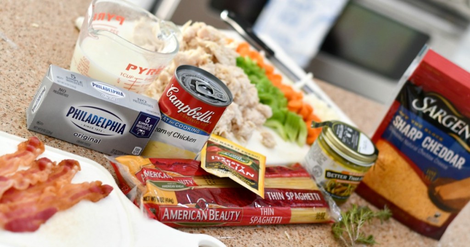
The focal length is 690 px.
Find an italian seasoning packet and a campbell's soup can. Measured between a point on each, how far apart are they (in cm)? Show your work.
Italian seasoning packet: pixel (234, 163), depth ≈ 74.7 cm
Campbell's soup can: pixel (187, 114), depth ≈ 69.5 cm
Gap in the image plane ≈ 7.0 cm
Depth gap = 74.7 - 69.5 = 5.2 cm
Distance = sqrt(gap in the image plane^2 + depth gap^2) = sqrt(7.0^2 + 5.2^2) = 8.7 cm
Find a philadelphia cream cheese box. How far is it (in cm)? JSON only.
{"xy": [92, 114], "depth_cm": 67.6}
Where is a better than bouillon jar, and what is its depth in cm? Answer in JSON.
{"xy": [340, 158], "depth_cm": 81.0}
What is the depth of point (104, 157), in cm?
71.1
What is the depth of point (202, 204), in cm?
68.6
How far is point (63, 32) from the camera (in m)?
0.882
